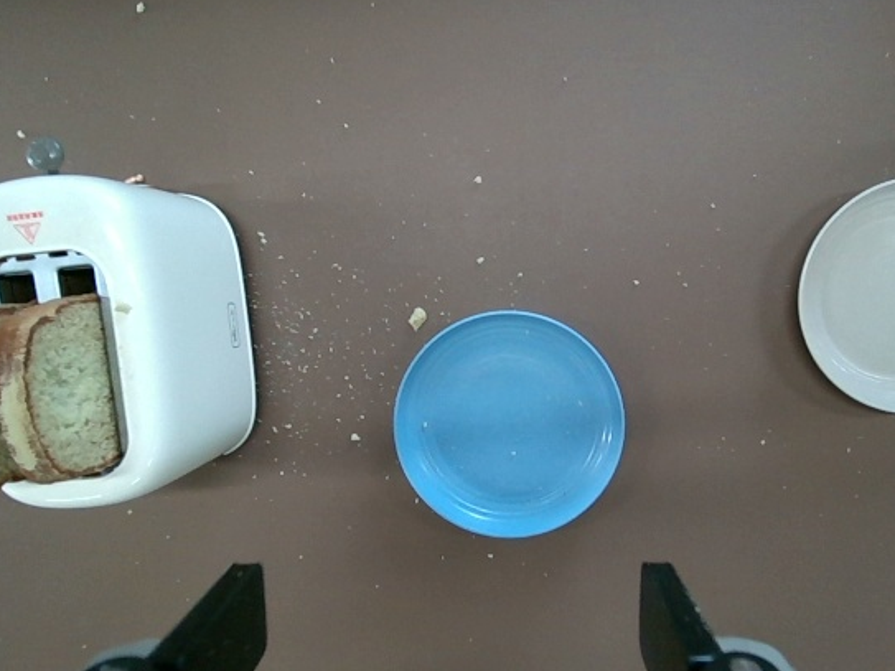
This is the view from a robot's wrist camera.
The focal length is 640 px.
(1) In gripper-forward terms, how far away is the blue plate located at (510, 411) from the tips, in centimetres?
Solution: 39.7
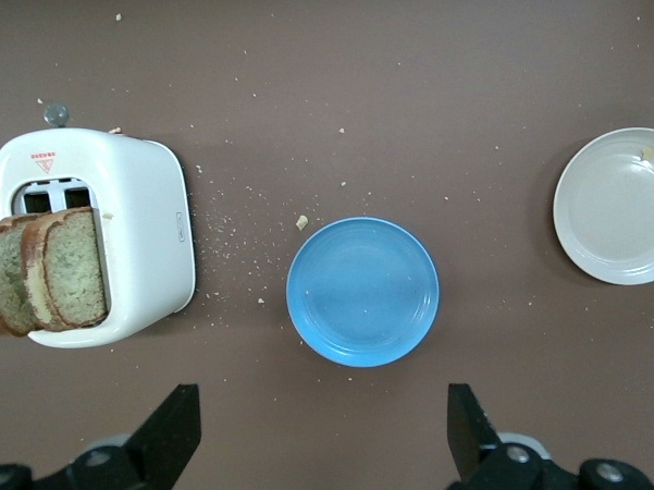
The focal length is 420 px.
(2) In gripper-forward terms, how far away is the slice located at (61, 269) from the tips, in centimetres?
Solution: 20.7
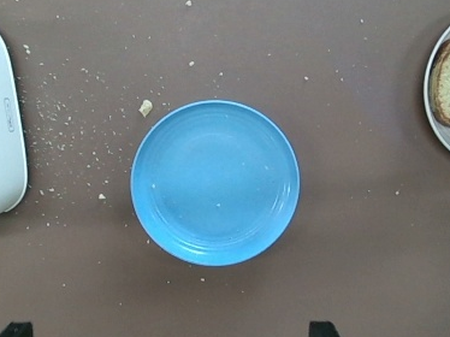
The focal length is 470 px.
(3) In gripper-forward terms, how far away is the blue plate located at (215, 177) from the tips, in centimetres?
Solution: 40.0
